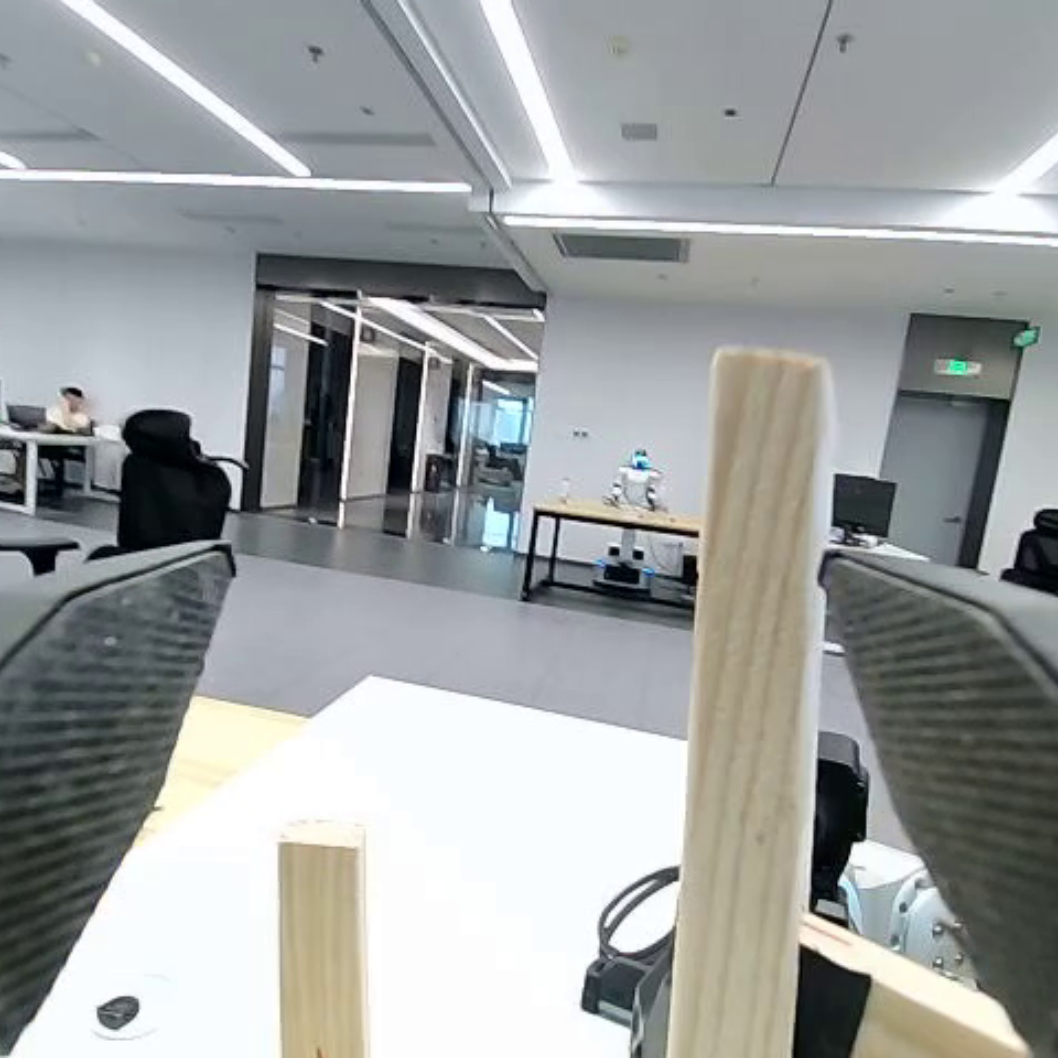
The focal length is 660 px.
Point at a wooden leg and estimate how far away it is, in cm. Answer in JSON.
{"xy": [768, 474], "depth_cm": 10.0}
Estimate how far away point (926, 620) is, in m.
0.072
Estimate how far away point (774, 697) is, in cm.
10.0
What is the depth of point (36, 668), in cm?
5.7
